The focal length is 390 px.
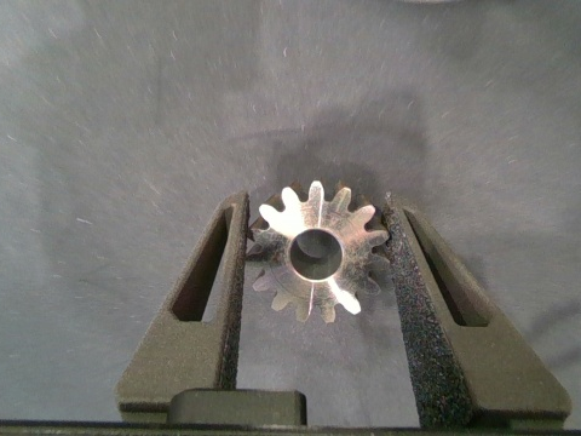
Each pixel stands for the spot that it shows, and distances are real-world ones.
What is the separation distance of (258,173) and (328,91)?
1.57 inches

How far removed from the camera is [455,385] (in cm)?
7.1

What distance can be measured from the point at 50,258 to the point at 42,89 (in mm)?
68

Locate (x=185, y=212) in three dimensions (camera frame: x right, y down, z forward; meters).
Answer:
(-0.041, -0.002, 0.155)

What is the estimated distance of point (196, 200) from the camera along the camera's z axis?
0.153 m

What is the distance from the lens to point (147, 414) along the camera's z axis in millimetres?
63

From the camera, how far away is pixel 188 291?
8.5 cm

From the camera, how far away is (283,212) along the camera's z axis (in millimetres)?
123

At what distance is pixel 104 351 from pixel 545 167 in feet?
0.630

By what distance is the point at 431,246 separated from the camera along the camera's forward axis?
0.330ft

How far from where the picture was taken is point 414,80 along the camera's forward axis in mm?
142

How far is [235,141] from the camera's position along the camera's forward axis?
5.85 inches

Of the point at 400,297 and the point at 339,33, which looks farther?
the point at 339,33

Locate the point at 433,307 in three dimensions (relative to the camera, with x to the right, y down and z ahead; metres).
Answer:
(0.030, 0.018, 0.082)

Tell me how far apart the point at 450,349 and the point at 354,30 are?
113 millimetres

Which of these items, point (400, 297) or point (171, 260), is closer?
point (400, 297)

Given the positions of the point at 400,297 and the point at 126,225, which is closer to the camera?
the point at 400,297
